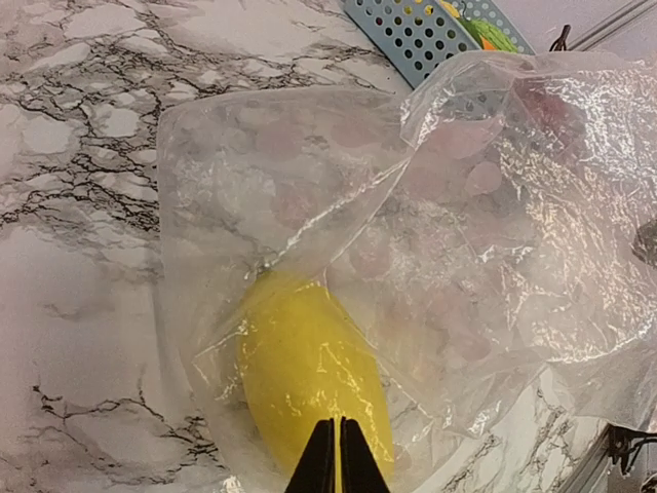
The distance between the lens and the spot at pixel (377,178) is 23.8 centimetres.
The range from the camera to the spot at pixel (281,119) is 21.5 centimetres.
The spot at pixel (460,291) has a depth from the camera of 23.4 centimetres.
